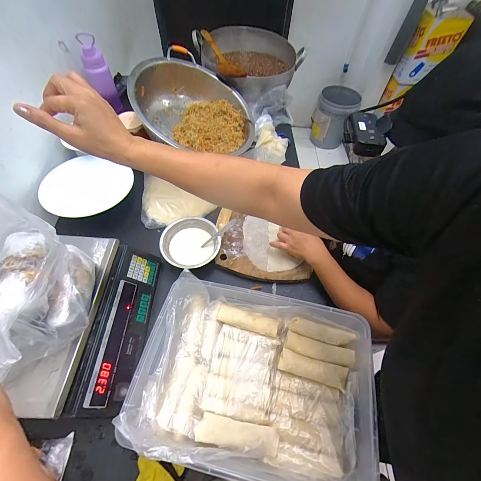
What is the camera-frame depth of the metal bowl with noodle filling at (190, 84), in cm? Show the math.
Opposite edges: (128, 98), (251, 114)
True size parallel to the image plane: about 40.2 cm
Size in the image = sqrt((251 - 128)^2 + (114 - 98)^2) = 124 px
Focal length: about 250 px
Distance = focal length * true size / size in the image = 250 * 40.2 / 124 = 81.0 cm
